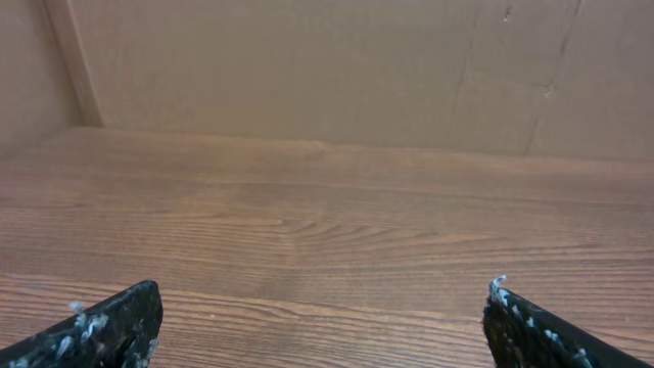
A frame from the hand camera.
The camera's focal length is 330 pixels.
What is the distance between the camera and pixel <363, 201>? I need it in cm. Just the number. 45
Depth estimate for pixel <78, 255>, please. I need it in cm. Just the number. 34
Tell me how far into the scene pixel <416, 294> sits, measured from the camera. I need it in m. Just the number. 0.31
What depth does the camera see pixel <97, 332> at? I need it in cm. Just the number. 7
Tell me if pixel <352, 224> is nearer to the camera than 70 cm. yep
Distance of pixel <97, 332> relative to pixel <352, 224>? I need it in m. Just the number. 0.34
